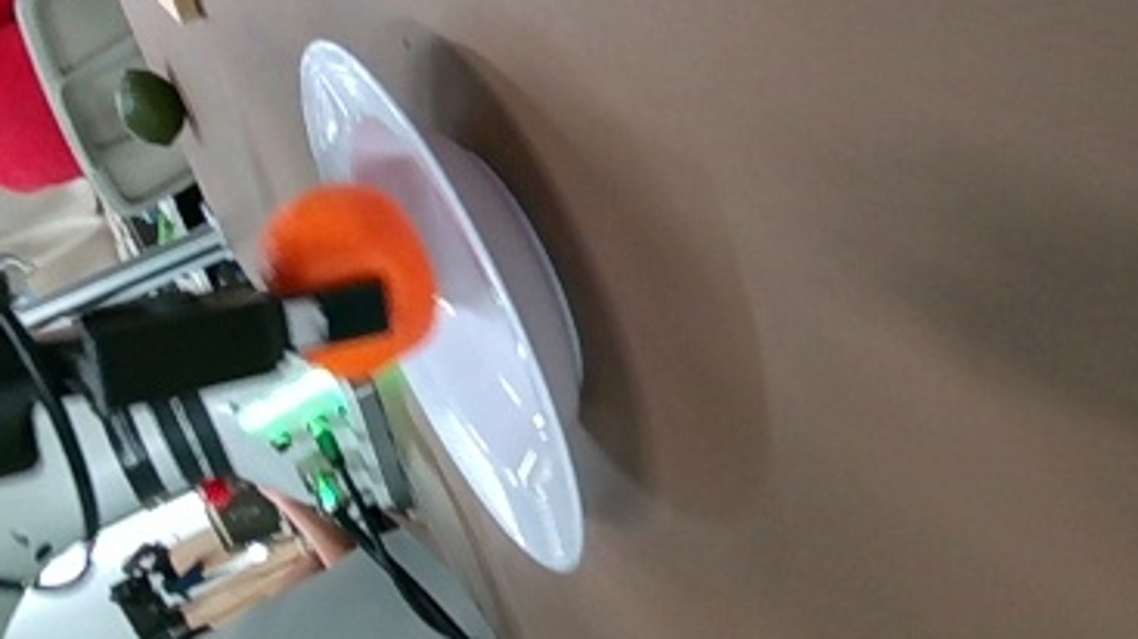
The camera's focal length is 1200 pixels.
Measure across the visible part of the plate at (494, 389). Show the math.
Real size ≈ 18.3 cm
Edge pixels: (376, 79), (579, 563)
Apparent size = √((579 − 376)² + (563 − 79)²) = 525 px
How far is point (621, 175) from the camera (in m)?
0.341
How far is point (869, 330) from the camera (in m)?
0.260
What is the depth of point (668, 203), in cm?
32.2
